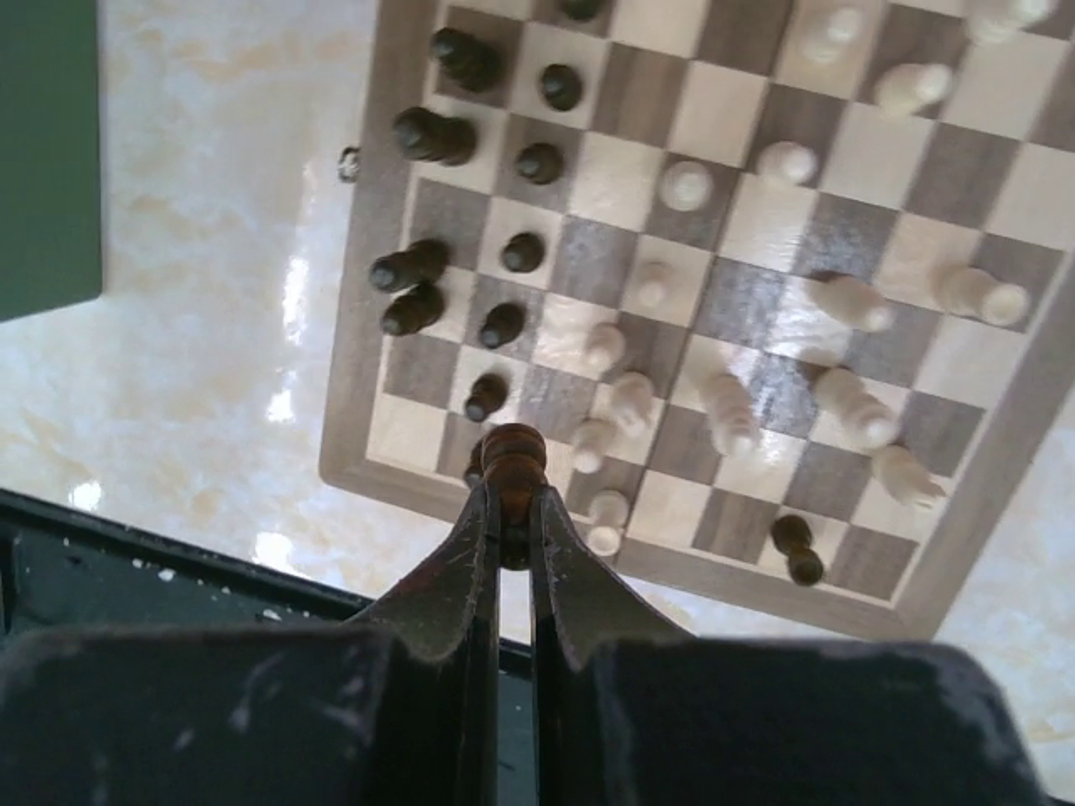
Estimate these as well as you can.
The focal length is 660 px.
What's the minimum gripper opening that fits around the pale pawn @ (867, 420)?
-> 1.5 cm
